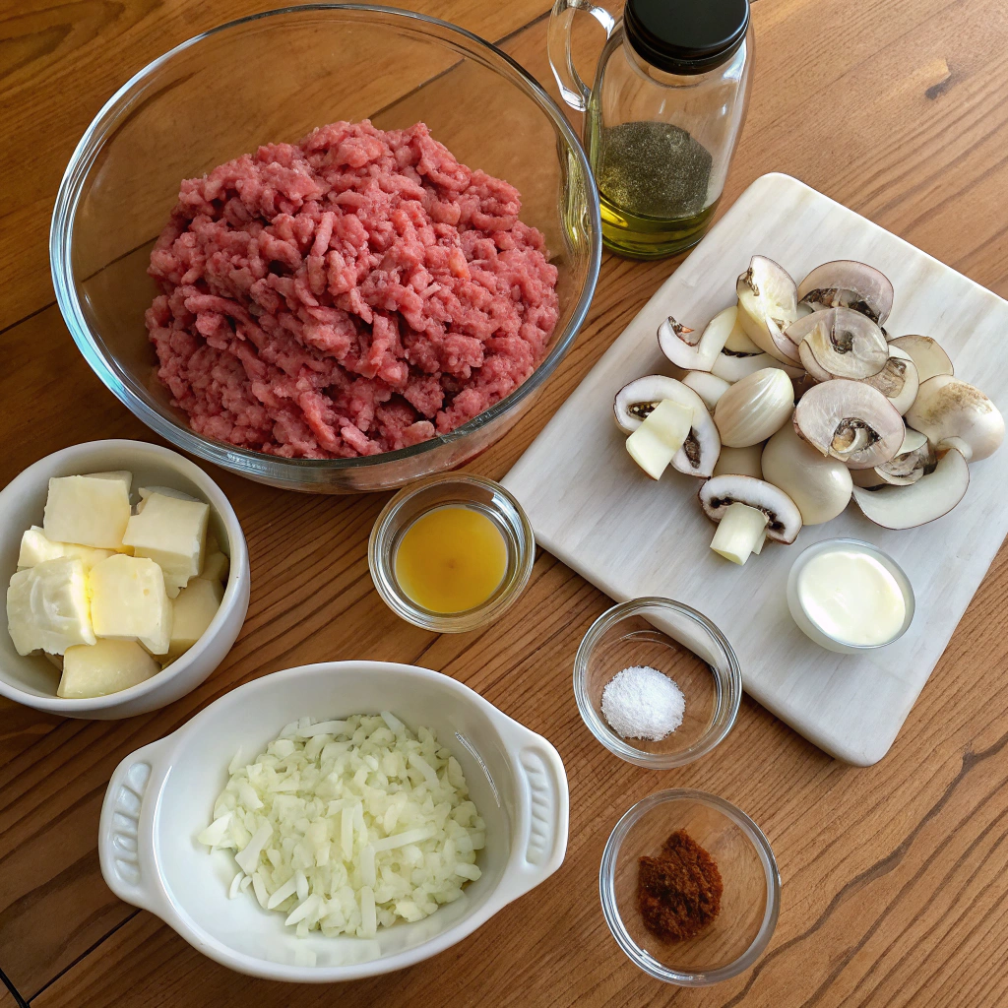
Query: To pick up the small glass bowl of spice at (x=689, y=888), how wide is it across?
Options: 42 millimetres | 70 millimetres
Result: 70 millimetres
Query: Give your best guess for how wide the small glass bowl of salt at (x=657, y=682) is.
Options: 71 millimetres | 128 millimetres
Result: 71 millimetres
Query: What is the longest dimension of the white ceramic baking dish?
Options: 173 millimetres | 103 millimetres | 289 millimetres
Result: 173 millimetres
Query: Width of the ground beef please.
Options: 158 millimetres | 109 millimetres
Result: 158 millimetres
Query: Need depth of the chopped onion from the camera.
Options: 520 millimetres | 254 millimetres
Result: 520 millimetres
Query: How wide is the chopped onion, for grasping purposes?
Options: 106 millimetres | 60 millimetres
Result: 106 millimetres
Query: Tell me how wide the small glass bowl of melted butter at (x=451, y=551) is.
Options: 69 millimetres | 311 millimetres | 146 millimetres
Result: 69 millimetres
